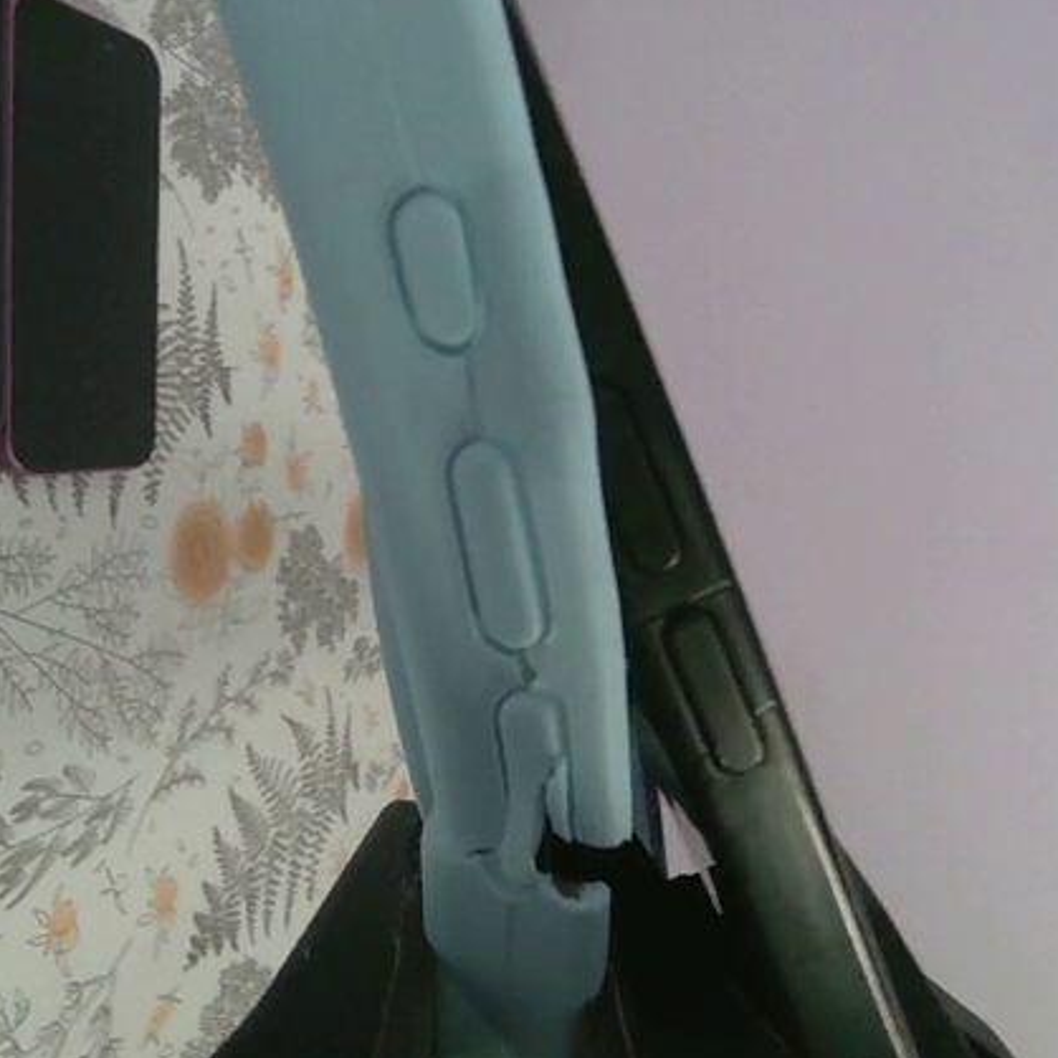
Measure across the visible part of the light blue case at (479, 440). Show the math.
Real span ≈ 1.4 cm
Opposite edges: (360, 467), (592, 415)
Apparent span = √((592 - 360)² + (467 - 415)²) = 238 px
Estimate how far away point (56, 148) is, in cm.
33.9
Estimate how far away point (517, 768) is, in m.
0.068
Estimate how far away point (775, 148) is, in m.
0.689
